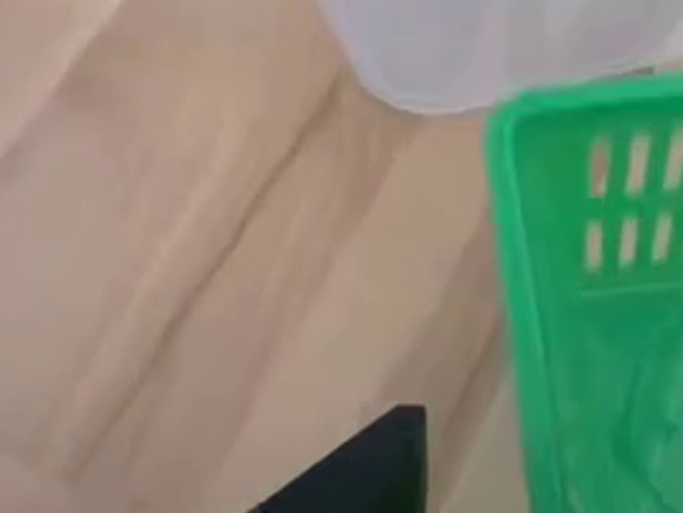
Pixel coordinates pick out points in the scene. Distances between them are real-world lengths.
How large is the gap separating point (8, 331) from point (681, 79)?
157mm

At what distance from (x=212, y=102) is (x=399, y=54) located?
0.187 feet

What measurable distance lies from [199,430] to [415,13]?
9.9 cm

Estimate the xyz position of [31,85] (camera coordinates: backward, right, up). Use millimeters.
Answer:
(-236, -80, 45)

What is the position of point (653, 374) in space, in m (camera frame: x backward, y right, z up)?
(-0.161, 0.065, -0.024)

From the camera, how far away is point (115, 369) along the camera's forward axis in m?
0.192

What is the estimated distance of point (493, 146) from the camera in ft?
0.433

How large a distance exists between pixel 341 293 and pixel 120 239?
0.186 ft

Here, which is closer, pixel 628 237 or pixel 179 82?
pixel 628 237

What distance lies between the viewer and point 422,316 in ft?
0.592

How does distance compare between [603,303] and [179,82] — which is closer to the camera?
[603,303]

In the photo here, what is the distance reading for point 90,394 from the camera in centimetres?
19.1

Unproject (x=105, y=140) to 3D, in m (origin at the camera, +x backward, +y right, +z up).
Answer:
(-0.222, -0.058, 0.029)

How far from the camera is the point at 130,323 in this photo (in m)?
0.197

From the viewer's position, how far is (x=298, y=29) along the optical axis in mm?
224

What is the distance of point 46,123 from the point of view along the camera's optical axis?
0.750 feet

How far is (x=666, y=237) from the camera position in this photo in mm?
155

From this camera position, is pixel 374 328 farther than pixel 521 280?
Yes

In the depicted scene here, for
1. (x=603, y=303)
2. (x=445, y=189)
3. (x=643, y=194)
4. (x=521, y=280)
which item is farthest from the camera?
(x=445, y=189)

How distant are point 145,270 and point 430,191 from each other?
0.225 feet

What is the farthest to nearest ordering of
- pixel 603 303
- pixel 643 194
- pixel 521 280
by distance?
1. pixel 603 303
2. pixel 643 194
3. pixel 521 280

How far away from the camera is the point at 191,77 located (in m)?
0.225

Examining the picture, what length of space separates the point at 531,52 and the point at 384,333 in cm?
7.2
